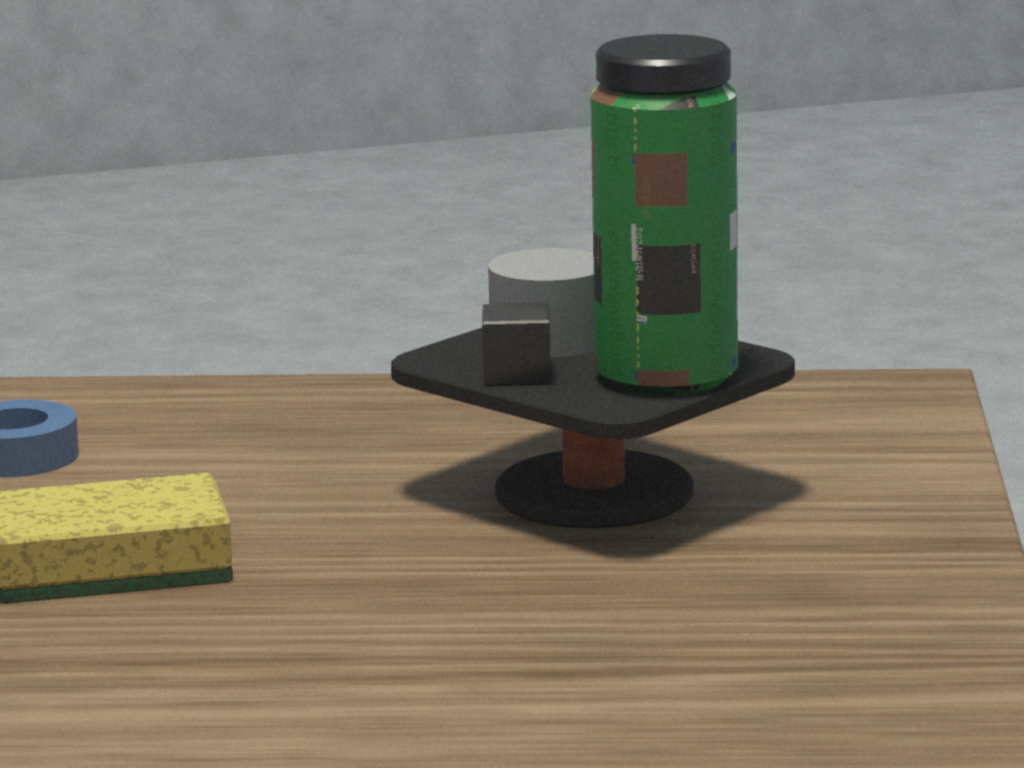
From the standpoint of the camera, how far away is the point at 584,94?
492.6cm

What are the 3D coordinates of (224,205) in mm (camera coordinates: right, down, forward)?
(-395, -246, 4545)

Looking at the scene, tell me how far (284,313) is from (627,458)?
2.56 meters

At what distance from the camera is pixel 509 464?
1.52m

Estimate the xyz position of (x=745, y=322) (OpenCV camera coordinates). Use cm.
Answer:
(27.9, -7.4, 395.0)

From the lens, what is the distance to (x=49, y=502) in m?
1.40

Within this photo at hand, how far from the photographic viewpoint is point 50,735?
123.6cm

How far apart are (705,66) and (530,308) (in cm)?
14.0

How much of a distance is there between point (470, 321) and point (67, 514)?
2.60m

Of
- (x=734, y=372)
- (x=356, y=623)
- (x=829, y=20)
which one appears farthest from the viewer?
(x=829, y=20)

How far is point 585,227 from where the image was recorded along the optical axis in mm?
4387

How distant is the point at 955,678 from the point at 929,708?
0.103ft

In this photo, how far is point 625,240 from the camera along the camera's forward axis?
138.4cm

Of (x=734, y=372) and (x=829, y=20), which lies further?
(x=829, y=20)

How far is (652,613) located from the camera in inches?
52.73

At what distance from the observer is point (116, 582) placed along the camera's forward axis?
1.37 meters

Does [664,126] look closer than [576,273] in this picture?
Yes
